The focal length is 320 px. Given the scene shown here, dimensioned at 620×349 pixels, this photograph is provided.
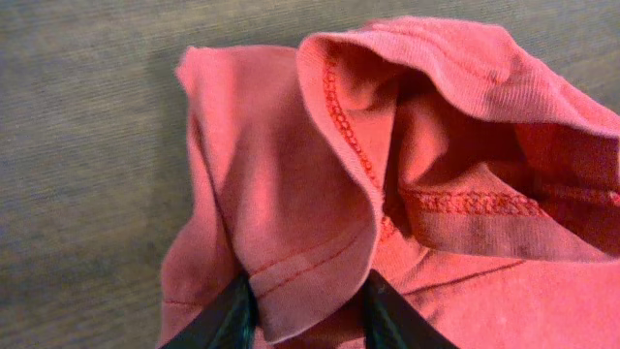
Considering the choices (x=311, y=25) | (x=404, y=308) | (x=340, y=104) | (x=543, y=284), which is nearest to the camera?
(x=404, y=308)

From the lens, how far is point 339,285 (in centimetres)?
8.4

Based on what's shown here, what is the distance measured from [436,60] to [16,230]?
138mm

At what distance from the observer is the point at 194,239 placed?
3.70 inches

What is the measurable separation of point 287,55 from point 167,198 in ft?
0.210

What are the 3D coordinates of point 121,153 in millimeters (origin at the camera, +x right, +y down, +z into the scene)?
(-68, -8, 112)

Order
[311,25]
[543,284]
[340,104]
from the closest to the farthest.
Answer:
[340,104]
[543,284]
[311,25]

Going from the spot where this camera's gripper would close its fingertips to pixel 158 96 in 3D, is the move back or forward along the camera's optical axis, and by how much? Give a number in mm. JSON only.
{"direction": "forward", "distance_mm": 25}

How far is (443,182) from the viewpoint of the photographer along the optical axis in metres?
0.098

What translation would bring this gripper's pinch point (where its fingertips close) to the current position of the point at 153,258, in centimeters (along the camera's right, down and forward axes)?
(-5.1, -0.6, 0.9)

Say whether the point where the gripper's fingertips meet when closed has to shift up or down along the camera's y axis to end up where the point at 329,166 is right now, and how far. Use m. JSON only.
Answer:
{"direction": "up", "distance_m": 0.036}

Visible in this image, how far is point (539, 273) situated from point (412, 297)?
52mm

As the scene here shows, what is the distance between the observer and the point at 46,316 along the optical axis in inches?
3.72

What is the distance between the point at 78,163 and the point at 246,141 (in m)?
0.062

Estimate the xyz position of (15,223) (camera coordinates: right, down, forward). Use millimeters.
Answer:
(-95, 16, 100)

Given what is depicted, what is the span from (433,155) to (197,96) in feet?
0.254

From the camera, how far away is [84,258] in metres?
0.101

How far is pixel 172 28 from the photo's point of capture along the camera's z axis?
13.0cm

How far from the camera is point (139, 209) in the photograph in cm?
10.8

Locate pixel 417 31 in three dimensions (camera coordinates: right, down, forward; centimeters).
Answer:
(3.0, -4.0, 8.7)

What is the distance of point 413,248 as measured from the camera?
0.104m

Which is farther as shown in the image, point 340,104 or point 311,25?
point 311,25

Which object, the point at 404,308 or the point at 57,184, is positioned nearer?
the point at 404,308

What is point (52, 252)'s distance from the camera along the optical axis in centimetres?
10.0

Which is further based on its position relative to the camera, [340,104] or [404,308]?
[340,104]

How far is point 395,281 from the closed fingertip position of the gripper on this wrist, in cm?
2.9

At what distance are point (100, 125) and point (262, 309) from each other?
88 mm
